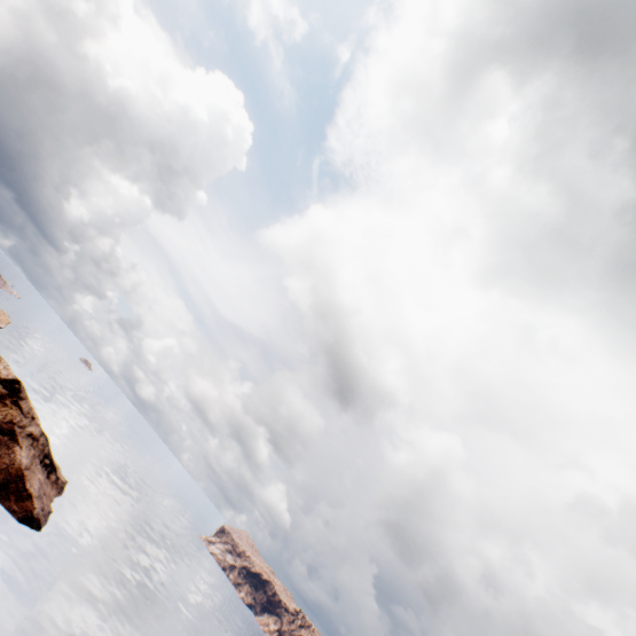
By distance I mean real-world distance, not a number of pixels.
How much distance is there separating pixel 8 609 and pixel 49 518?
2386 centimetres

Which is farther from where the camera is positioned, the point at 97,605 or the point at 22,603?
the point at 97,605

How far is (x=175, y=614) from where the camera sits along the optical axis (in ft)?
251

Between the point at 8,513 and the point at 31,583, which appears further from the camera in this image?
the point at 8,513

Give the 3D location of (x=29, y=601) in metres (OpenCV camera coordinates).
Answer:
(-32.25, 31.65, 40.96)

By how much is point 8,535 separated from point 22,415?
16.9 m

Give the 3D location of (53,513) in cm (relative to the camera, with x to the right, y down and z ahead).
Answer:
(-4376, 3246, 6063)

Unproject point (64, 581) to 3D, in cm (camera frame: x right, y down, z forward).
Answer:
(-3430, 3575, 4968)

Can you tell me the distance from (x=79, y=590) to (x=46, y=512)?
42.8 ft

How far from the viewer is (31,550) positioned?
158 ft

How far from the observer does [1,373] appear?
55638 millimetres

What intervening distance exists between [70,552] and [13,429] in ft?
69.4

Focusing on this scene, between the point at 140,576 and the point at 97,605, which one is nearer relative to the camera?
the point at 97,605

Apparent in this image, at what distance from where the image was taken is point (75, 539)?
61.0 m

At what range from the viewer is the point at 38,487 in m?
54.7

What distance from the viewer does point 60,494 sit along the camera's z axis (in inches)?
2674

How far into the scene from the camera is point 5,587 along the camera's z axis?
39235 millimetres

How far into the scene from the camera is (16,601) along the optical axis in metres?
39.3

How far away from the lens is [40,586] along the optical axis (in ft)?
146

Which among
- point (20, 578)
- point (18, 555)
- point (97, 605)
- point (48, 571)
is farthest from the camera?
point (97, 605)

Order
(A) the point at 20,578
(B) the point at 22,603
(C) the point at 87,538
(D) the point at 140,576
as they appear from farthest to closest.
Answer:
(D) the point at 140,576, (C) the point at 87,538, (A) the point at 20,578, (B) the point at 22,603

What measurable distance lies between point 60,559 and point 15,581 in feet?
41.9

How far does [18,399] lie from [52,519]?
66.9ft
